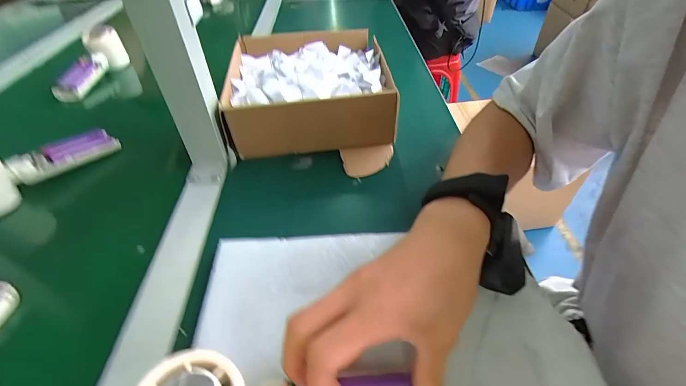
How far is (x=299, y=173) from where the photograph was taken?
0.40m

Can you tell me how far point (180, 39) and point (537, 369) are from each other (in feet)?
1.28

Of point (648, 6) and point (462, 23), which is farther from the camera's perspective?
point (462, 23)

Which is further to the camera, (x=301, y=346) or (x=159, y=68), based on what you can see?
(x=159, y=68)

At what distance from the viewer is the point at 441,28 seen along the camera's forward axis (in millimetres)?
1188

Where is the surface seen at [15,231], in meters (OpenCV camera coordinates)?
(-0.388, 0.045, 0.396)

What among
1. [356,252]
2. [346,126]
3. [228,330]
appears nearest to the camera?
[228,330]

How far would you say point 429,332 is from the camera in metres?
0.20

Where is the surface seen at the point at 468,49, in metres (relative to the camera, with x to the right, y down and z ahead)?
(0.501, -0.575, 1.337)

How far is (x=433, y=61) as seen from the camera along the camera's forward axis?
1318mm

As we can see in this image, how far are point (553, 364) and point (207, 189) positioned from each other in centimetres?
35.4

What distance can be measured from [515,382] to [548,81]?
0.756 ft

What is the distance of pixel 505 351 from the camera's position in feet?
0.79

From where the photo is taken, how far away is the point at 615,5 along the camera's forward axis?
214 mm

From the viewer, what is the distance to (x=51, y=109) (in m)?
0.54

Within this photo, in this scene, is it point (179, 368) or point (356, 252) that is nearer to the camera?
point (179, 368)

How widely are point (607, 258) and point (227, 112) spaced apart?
37.7 cm

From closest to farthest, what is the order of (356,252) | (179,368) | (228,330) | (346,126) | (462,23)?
(179,368) → (228,330) → (356,252) → (346,126) → (462,23)

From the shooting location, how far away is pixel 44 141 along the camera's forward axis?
21.64 inches

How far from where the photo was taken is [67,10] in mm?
975

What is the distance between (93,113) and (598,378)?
0.73 m

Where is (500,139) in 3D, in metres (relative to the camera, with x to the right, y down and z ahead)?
(0.149, -0.051, 0.316)

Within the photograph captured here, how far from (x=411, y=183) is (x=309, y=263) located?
159 millimetres
